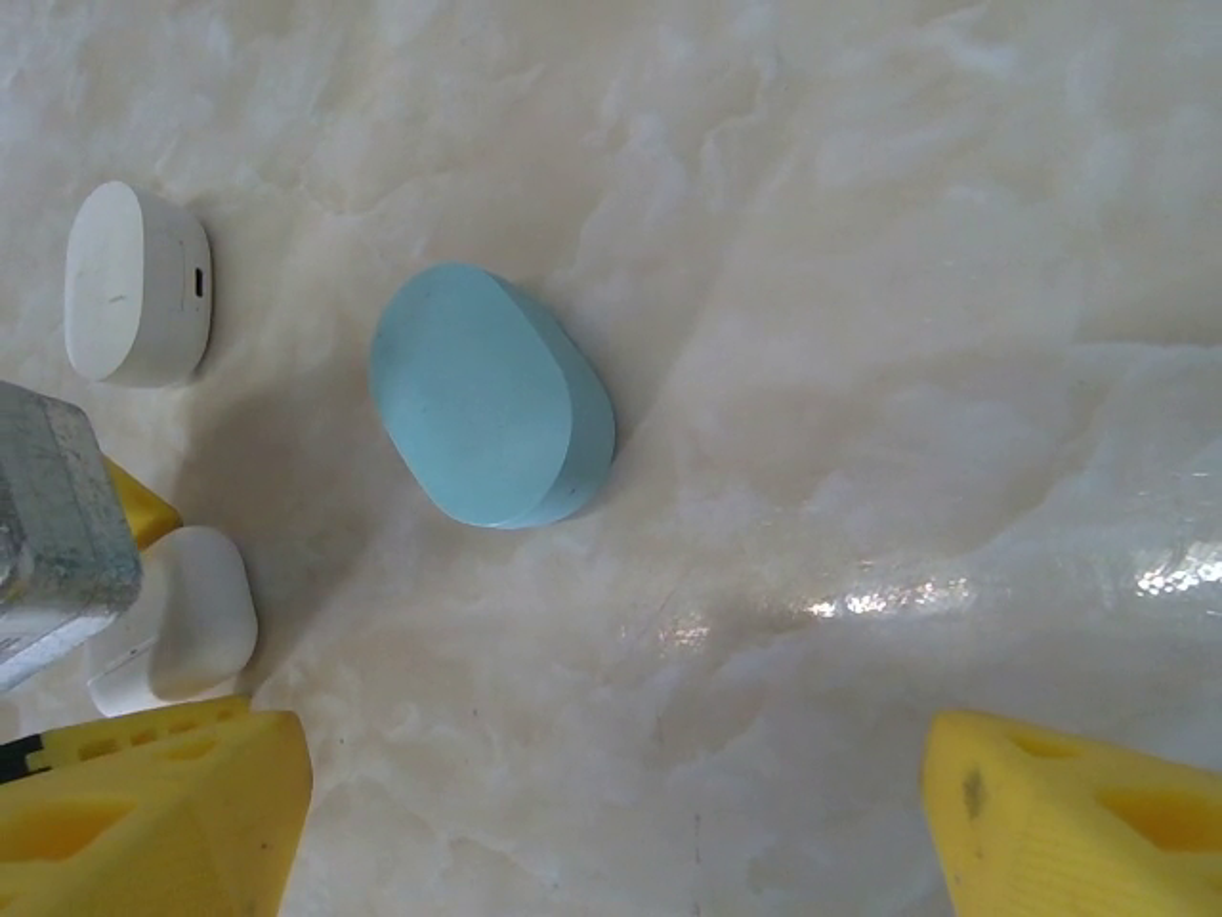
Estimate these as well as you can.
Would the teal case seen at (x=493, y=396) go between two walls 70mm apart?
yes

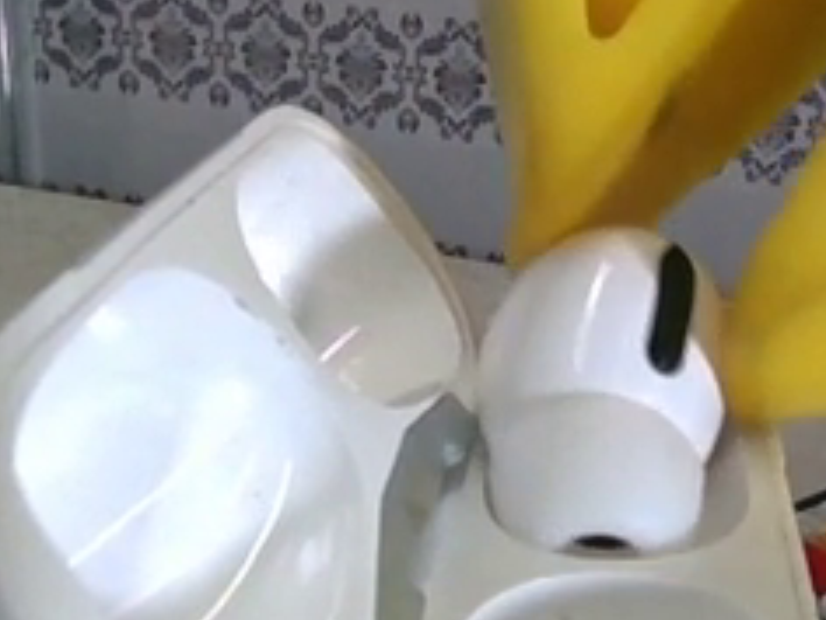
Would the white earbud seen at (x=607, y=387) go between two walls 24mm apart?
yes

